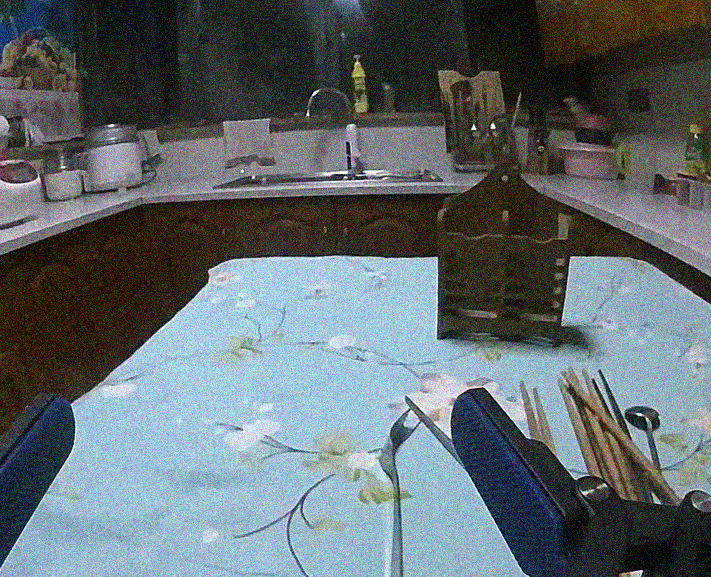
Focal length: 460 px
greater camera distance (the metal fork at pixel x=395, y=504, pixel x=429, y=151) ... Pixel x=429, y=151.
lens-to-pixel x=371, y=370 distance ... 439 mm.
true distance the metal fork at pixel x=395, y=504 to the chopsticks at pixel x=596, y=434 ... 175 mm.
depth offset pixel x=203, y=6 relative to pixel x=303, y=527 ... 1687 mm.
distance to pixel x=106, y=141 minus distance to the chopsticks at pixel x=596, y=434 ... 1359 mm.
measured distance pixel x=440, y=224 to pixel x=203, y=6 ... 2183 mm.
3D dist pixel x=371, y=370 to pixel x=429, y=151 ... 1669 mm.
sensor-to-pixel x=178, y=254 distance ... 1575 mm.
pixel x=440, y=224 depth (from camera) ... 470 mm.
